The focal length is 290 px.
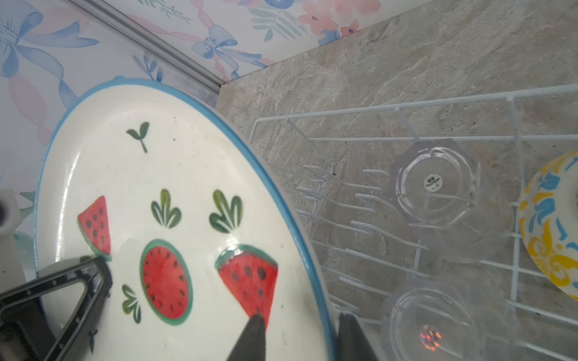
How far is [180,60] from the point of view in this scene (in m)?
0.720

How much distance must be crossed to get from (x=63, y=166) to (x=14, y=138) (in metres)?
0.501

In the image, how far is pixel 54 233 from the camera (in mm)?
199

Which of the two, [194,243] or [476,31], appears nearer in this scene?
[194,243]

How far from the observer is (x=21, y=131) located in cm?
54.2

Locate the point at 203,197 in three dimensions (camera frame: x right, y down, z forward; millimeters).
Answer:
(-38, 7, 132)

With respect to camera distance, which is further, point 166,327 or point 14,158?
point 14,158

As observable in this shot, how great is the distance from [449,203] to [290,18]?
44.3 centimetres

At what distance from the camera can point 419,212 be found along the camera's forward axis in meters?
0.211

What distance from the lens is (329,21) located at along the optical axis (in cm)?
49.6

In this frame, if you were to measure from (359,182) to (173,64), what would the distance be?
0.571 meters

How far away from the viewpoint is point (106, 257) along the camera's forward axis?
182 mm

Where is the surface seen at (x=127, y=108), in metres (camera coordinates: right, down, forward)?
(-0.080, -0.034, 0.147)

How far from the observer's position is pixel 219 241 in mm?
131

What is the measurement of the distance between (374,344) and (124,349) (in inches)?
9.52

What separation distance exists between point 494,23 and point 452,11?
0.199ft

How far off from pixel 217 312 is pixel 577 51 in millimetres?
373

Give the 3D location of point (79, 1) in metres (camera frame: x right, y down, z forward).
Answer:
(-0.419, -0.337, 0.583)

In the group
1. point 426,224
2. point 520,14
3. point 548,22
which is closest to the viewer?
point 426,224

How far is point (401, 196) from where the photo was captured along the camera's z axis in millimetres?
224

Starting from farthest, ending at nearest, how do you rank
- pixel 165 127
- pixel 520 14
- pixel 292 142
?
pixel 292 142, pixel 520 14, pixel 165 127

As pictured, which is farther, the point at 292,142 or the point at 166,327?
the point at 292,142

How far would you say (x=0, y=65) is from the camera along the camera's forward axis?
1.709ft
